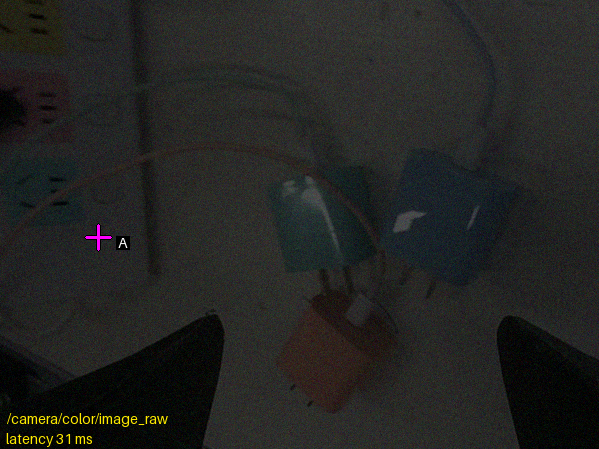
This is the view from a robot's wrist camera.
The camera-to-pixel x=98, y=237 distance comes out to 27 cm.
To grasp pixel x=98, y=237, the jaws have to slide left.
